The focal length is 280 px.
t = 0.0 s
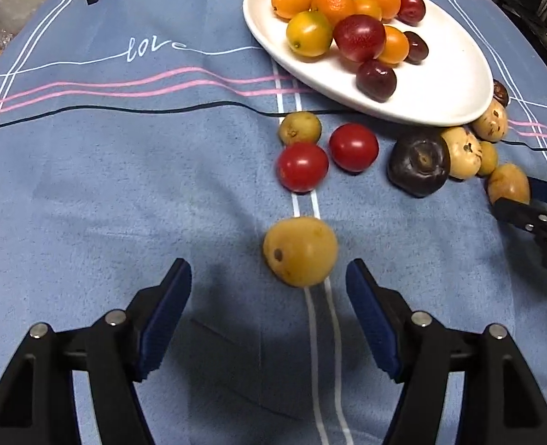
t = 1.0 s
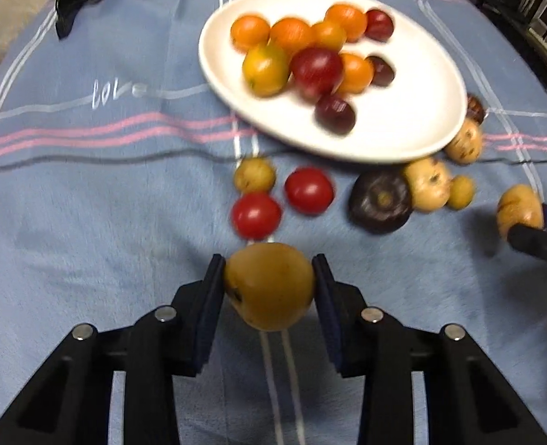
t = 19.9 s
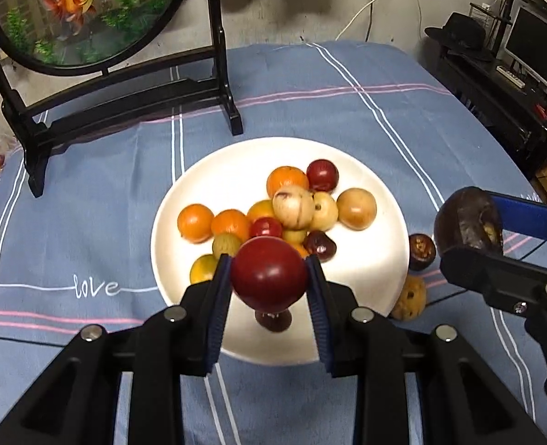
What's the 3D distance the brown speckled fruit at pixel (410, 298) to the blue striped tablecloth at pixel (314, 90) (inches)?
14.0
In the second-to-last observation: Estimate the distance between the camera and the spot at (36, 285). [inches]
6.0
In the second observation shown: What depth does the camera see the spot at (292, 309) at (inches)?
4.1
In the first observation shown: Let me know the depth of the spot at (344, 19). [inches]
6.7
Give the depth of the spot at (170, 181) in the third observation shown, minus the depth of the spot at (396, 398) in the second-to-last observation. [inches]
11.4
